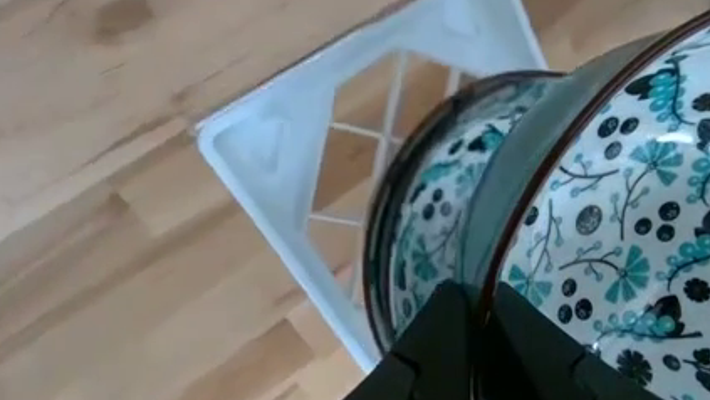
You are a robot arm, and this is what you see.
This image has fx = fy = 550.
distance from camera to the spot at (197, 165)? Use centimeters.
33.5 cm or so.

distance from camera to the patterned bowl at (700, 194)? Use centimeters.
14.8 cm or so.

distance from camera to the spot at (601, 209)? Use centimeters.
14.7 cm or so.

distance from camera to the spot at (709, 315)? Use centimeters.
14.8 cm or so.

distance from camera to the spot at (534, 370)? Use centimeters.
6.5 cm or so.

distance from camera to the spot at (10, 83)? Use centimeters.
30.0 cm or so.

